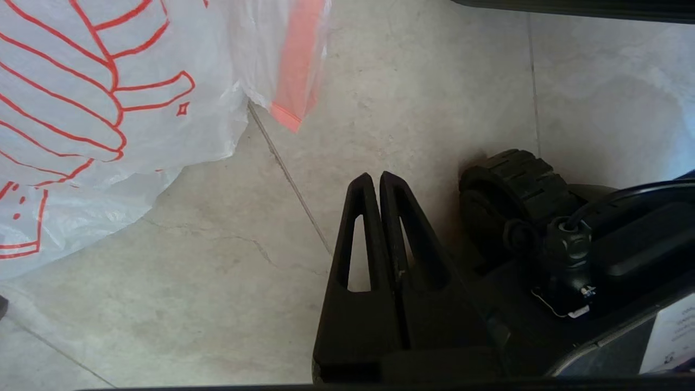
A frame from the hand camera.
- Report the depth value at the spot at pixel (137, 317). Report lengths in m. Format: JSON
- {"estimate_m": 0.395}
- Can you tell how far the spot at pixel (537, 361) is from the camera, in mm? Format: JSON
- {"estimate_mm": 222}
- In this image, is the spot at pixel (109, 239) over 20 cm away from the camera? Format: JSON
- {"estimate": true}
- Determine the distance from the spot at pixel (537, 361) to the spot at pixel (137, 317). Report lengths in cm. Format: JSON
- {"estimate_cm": 39.6}
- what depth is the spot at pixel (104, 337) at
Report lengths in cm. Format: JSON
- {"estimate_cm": 39.5}
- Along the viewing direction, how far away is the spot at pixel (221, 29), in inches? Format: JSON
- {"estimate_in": 7.5}
